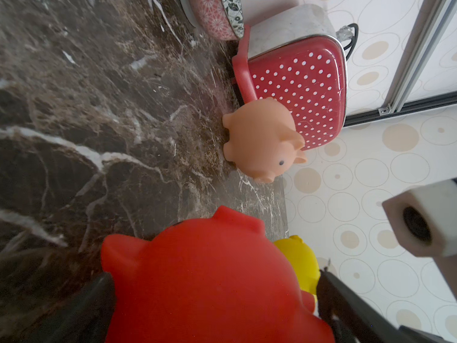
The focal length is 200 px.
Q: If the robot must leave behind whichever item appears nearer the top of the photo, which of the red plastic piggy bank at (x=207, y=286) or the pale pink piggy bank at (x=263, y=147) does it take?
A: the red plastic piggy bank
Q: If the camera image were accidentally flipped horizontally twice, which side of the gripper would the pale pink piggy bank at (x=263, y=147) be on, right or left?
A: right
